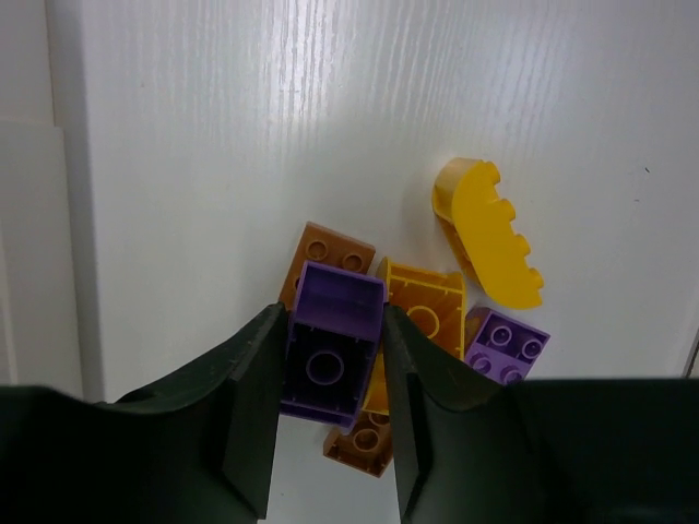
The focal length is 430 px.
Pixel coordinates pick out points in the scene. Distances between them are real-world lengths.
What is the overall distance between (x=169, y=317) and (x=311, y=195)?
8.5 centimetres

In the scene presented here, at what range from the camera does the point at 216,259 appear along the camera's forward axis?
18.8cm

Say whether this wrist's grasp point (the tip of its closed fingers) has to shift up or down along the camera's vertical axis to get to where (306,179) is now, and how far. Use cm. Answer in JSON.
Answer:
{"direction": "up", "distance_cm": 5.4}

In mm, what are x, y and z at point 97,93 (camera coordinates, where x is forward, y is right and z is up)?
(168, -101, 67)

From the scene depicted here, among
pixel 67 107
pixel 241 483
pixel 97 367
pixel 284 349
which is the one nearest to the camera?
pixel 241 483

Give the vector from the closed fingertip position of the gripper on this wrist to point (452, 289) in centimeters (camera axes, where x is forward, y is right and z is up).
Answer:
(1.5, 4.5, 0.8)

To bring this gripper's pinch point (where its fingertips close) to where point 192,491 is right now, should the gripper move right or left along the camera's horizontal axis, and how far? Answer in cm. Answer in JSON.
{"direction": "left", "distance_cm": 1.7}

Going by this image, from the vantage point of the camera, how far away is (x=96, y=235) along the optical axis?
182 mm

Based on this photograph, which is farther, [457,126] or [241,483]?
[457,126]

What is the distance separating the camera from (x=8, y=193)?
0.452ft

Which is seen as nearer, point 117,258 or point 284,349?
point 284,349

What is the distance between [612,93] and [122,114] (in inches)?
7.96

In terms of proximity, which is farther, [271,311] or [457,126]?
[457,126]

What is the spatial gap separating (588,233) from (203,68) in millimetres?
180

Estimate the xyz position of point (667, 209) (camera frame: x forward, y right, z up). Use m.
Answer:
(0.193, 0.143, 0.024)

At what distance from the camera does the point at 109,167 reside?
17.5 cm

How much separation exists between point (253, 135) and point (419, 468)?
146 mm

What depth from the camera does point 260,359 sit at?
101mm

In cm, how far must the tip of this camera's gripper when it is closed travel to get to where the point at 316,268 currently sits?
1.9

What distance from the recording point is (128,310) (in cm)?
19.1

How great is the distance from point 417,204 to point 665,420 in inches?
6.26

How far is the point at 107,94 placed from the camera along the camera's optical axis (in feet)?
0.551

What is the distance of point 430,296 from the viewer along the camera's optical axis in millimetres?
164

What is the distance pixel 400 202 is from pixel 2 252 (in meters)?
0.143

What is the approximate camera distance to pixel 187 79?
6.62 inches

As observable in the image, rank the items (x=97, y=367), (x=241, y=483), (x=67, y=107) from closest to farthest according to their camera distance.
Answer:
(x=241, y=483) < (x=67, y=107) < (x=97, y=367)

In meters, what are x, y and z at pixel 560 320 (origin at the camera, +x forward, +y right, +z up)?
(0.205, 0.100, -0.028)
